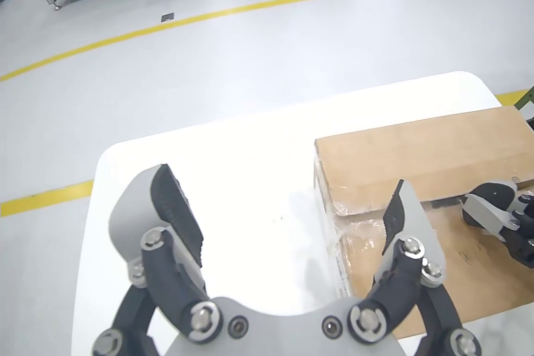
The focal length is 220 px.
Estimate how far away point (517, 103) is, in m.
0.802
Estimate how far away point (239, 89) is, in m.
1.414
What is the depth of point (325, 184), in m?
0.285
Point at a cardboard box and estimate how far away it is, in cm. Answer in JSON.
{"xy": [445, 156], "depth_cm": 28.7}
